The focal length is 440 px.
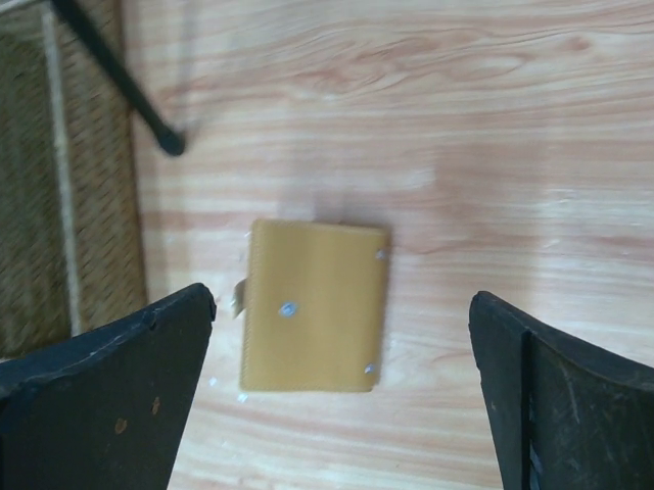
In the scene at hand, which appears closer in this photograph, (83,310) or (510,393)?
(510,393)

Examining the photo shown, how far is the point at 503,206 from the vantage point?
253 millimetres

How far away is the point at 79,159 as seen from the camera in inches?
12.04

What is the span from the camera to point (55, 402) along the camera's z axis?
0.08m

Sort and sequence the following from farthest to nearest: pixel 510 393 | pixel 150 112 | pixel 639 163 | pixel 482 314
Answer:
pixel 150 112
pixel 639 163
pixel 482 314
pixel 510 393

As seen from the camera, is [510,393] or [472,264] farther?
[472,264]

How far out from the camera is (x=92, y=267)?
0.31m

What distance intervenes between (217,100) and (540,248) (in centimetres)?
24.2

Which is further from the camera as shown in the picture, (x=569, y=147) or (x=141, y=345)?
(x=569, y=147)

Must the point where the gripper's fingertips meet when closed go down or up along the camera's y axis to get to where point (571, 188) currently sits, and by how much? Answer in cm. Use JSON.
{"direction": "up", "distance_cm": 4.9}

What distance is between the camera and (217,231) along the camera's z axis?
1.074ft

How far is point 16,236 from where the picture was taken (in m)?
0.35

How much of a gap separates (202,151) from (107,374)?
0.854ft

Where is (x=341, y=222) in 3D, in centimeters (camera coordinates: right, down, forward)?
(1.0, -1.5, 29.2)

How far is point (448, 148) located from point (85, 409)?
23.4 cm

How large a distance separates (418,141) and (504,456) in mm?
200

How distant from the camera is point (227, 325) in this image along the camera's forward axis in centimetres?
32.7

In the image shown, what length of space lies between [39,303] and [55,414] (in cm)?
33.5

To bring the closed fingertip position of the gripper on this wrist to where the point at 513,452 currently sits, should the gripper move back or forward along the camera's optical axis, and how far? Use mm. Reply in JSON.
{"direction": "back", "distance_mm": 46}

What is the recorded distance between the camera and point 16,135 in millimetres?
354

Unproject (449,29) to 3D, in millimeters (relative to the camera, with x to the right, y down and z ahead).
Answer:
(75, -132, 261)

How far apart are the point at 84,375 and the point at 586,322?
24.8cm

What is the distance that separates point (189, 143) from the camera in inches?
13.15

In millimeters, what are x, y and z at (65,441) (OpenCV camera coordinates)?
(-45, 34, 79)

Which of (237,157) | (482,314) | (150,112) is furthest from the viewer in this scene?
(237,157)

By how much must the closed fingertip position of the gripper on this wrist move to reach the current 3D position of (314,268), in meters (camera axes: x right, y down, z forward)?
(-0.011, -0.003, 0.113)

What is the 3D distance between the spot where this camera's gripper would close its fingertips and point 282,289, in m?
0.12
